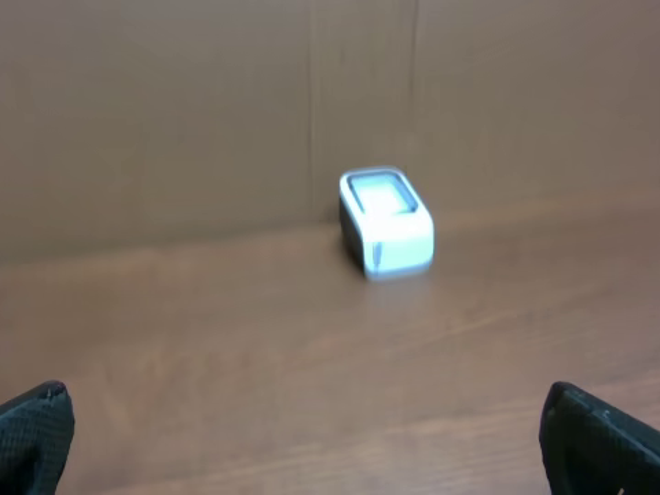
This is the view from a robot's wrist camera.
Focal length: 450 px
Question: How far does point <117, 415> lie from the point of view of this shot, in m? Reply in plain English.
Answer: In this image, the depth of point <117, 415> is roughly 0.348 m.

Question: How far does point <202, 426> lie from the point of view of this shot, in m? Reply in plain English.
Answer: In this image, the depth of point <202, 426> is roughly 0.340 m.

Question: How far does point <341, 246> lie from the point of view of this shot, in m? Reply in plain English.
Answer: In this image, the depth of point <341, 246> is roughly 0.606 m.

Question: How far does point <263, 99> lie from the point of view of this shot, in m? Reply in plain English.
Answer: In this image, the depth of point <263, 99> is roughly 0.583 m.

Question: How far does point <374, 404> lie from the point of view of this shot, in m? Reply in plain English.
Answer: In this image, the depth of point <374, 404> is roughly 0.361 m.

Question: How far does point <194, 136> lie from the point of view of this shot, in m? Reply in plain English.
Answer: In this image, the depth of point <194, 136> is roughly 0.581 m.

